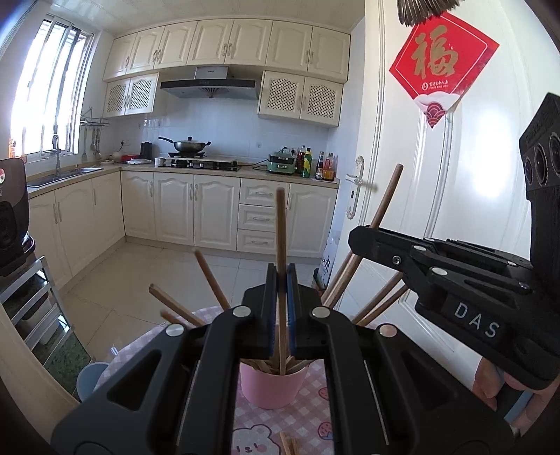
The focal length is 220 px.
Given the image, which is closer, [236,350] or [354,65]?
[236,350]

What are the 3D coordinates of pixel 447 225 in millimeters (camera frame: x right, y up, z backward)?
(383, -23, -395)

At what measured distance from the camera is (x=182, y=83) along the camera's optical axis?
1489mm

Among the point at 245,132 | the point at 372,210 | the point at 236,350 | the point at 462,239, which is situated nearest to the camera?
the point at 236,350

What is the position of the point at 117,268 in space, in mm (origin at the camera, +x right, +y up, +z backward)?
(-1345, -435, -1351)

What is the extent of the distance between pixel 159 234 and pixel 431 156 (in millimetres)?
2081

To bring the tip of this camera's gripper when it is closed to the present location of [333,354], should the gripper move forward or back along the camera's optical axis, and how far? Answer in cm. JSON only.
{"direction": "back", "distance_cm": 7.5}

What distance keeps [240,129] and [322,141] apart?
844 mm

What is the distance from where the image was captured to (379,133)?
66.1 centimetres

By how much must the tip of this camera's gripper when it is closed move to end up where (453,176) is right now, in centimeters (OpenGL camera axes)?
(39.5, 12.6, -24.6)

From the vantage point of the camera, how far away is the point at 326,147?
214.5 cm

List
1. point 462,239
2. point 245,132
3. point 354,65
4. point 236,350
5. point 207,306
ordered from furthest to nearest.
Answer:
point 245,132 → point 354,65 → point 207,306 → point 462,239 → point 236,350

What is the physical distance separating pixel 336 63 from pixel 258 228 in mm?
1662

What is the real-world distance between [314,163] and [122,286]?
75.44 inches

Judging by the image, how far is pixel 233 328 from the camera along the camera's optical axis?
0.07m

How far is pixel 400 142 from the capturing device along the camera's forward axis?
21.86 inches

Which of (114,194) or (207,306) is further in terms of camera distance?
(114,194)

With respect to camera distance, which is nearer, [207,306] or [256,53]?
[207,306]

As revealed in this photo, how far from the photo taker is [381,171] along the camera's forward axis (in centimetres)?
65.9

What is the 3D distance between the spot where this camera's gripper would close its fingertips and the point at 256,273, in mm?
1652

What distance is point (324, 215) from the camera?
1.82 m

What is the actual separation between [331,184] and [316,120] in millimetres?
623

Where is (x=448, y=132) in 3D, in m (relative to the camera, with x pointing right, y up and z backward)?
(0.397, 0.197, -0.372)

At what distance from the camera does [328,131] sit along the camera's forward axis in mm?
2078

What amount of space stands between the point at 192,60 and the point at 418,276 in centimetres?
217.5

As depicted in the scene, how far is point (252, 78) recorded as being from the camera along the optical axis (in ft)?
6.00

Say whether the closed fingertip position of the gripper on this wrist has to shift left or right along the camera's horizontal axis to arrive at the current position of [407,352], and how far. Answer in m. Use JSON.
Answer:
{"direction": "right", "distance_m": 0.041}
